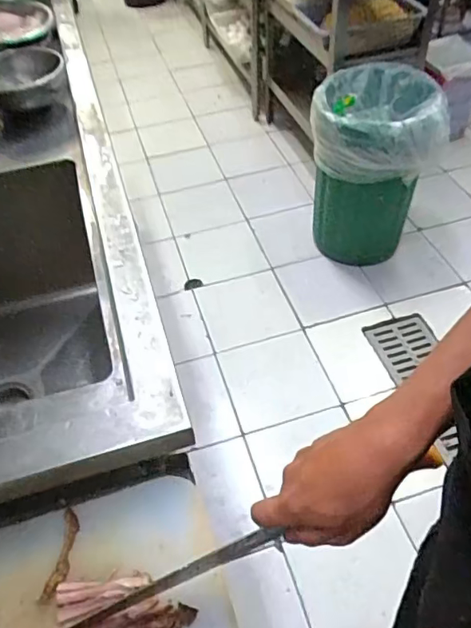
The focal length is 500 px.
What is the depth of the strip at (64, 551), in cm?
47.0
